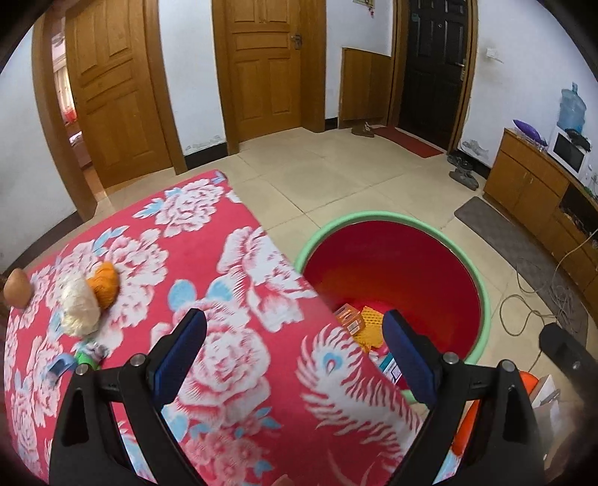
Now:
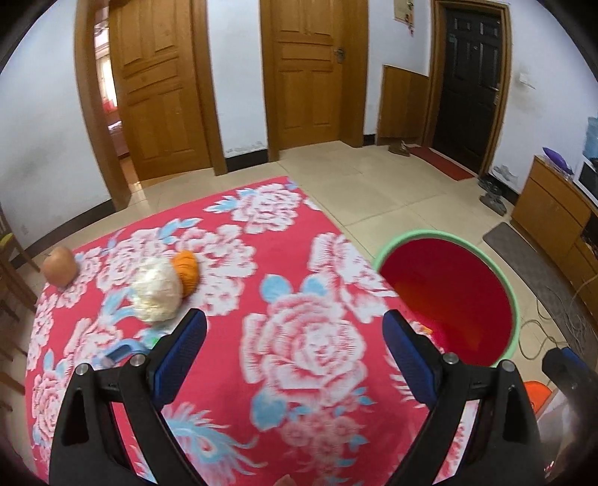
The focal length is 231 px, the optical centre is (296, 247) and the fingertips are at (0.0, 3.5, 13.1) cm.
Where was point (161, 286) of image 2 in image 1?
[75, 302]
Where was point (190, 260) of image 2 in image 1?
[108, 272]
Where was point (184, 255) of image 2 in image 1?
[103, 268]
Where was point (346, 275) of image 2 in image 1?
[256, 275]
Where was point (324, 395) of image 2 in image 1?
[224, 414]
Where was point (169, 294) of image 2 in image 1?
[83, 309]
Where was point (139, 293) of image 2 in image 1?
[62, 310]
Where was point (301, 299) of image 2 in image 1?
[205, 306]
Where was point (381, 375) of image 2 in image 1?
[290, 394]
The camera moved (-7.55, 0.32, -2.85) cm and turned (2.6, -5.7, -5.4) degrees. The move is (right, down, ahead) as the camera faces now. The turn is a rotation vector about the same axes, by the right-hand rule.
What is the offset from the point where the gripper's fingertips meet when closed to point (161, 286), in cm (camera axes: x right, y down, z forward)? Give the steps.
In image 1: (75, 302)
Lens distortion: too large to triangulate
Depth ~ 18.4 cm
Right of the camera ~ -12.4 cm
Down from the camera ~ 3.6 cm
From the fingertips = (right, down, depth) - fingertips = (-12.4, 3.6, 18.4) - (0.0, 3.5, 13.1) = (-12.4, 0.1, 5.3) cm
Between the fingers? no
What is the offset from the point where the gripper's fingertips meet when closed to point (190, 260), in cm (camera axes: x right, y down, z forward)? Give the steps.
In image 1: (108, 272)
Lens distortion: too large to triangulate
Depth ~ 24.7 cm
Right of the camera ~ -12.3 cm
Down from the camera ~ 1.5 cm
From the fingertips = (right, down, depth) - fingertips = (-12.3, 1.5, 24.7) - (0.0, 3.5, 13.1) = (-12.3, -2.0, 11.6) cm
Between the fingers? no
